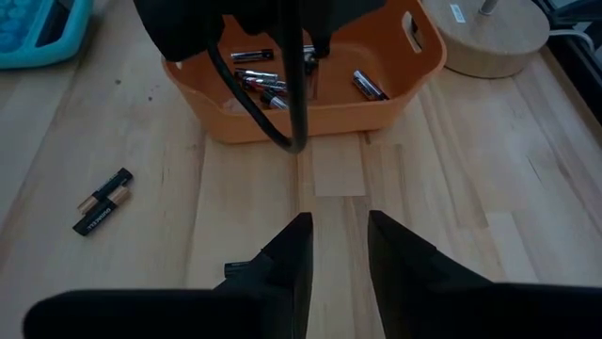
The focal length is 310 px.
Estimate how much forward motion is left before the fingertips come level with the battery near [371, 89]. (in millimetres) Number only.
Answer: 203
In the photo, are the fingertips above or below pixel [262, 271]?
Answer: above
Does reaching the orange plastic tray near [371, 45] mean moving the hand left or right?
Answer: right
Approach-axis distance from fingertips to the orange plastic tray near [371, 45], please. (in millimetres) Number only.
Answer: 253
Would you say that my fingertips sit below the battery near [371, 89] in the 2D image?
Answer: yes
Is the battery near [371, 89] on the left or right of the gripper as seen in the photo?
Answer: right
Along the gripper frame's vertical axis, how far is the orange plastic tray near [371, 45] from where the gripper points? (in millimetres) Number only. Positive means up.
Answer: 67
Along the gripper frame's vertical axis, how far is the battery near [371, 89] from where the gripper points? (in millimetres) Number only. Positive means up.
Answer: 26
